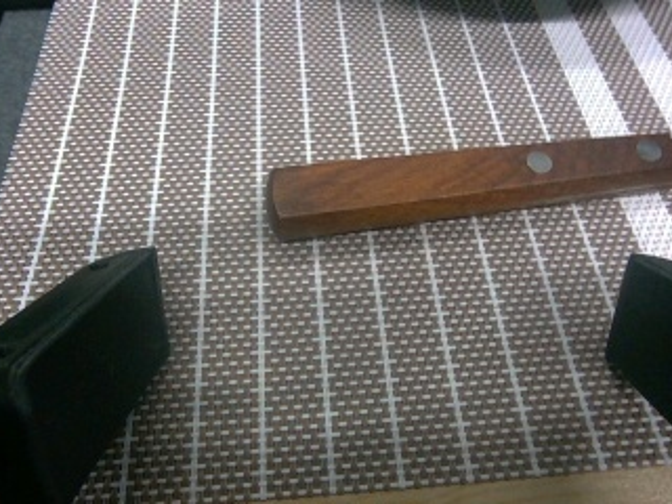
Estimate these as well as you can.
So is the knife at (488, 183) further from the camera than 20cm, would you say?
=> No.
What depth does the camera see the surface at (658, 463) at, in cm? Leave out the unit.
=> 8.5
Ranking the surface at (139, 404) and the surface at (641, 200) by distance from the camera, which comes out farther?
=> surface at (641, 200)
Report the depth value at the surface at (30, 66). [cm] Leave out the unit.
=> 104.3
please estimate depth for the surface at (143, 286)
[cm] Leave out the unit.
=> 7.8
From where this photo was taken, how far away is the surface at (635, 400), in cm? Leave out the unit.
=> 9.0
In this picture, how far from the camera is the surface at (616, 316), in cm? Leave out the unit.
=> 8.3
